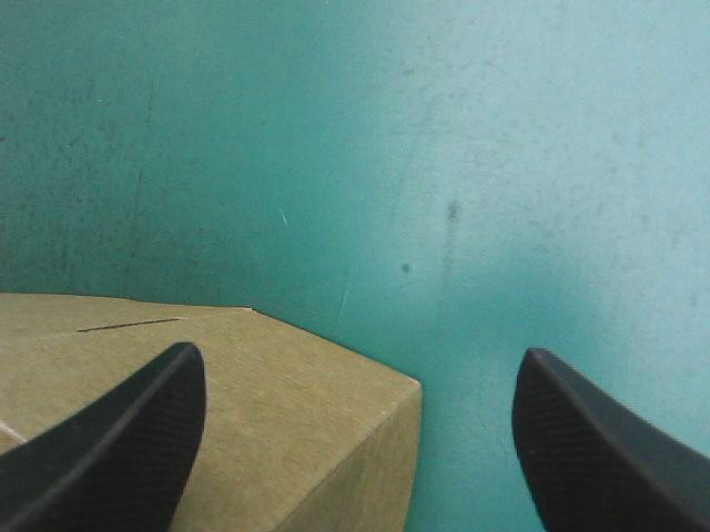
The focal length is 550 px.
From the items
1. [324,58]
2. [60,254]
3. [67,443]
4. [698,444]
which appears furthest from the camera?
[60,254]

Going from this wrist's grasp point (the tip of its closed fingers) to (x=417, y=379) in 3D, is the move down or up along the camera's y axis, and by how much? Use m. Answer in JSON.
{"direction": "down", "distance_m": 0.039}

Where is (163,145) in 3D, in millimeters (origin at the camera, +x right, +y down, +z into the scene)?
(-114, -57, 330)

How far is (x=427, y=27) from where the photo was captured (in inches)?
11.07

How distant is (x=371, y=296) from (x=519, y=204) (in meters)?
0.088

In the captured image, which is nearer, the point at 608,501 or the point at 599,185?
the point at 608,501

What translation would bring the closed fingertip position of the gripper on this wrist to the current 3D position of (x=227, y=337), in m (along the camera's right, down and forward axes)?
(-0.057, 0.011, 0.121)

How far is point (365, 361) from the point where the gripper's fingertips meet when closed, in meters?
0.158

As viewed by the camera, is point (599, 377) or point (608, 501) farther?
point (599, 377)

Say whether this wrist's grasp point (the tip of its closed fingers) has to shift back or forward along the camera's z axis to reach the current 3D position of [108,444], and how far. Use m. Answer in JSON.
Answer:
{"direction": "back", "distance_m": 0.043}

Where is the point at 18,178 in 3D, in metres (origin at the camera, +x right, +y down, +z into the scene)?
(-0.219, -0.040, 0.362)

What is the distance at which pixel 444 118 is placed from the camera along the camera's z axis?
27.8cm

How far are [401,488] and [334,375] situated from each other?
0.231 ft

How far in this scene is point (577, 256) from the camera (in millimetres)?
257

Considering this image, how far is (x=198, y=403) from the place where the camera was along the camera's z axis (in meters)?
0.117

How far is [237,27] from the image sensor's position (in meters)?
0.315

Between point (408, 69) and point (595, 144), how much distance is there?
0.098 m

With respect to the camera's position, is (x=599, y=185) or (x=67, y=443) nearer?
(x=67, y=443)

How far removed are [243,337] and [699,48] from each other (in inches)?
9.46

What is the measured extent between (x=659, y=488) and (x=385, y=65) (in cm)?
25.1

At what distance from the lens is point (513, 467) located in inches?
10.43

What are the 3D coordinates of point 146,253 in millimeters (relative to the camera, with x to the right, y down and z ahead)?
(-124, 8, 332)

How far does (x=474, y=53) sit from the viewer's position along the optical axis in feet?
0.898

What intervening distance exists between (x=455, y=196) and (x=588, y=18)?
102 mm

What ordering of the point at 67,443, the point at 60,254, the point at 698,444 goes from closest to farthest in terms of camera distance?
the point at 67,443 < the point at 698,444 < the point at 60,254

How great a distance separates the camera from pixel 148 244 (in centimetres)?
33.2

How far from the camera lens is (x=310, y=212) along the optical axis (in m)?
0.300
